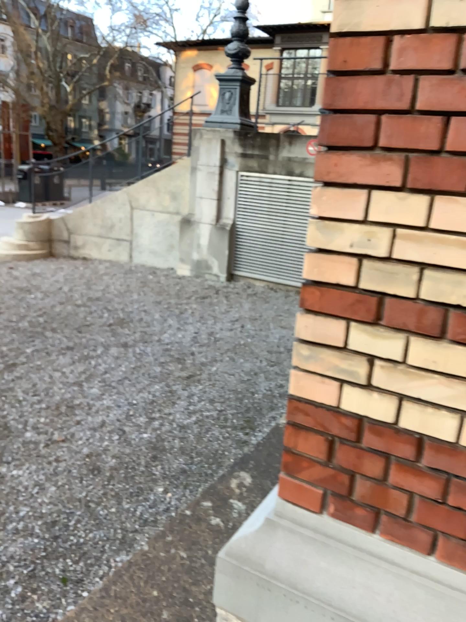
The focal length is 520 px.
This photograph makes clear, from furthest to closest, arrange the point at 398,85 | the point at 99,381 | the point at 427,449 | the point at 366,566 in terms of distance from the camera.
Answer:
the point at 99,381 > the point at 366,566 > the point at 427,449 > the point at 398,85

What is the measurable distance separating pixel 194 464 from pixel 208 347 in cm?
198

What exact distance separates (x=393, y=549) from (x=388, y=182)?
821 mm

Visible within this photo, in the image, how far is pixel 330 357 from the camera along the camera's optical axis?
1.17 meters

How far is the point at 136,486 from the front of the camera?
2.80 meters

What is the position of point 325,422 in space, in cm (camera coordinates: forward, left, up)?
(121, -22, -28)

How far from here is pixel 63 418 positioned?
3.46 metres

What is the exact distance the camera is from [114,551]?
2.31 metres

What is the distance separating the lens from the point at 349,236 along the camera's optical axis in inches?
43.0

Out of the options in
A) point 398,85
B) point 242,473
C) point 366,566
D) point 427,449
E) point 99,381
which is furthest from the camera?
point 99,381

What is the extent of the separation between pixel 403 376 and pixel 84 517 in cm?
199

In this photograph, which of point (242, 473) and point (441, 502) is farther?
point (242, 473)

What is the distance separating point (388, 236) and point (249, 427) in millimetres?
2669

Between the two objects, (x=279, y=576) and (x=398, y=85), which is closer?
(x=398, y=85)

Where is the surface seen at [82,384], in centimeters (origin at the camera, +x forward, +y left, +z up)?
(400, 115, -61)

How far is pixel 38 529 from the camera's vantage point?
2.42m

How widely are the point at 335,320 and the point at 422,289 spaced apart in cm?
20

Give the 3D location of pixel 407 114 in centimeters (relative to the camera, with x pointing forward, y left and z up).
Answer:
(99, -34, 36)

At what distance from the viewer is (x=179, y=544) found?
92.8 inches

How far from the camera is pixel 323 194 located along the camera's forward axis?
1106mm

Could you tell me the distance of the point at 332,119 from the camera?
1068mm

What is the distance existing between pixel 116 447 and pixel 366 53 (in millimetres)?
2716
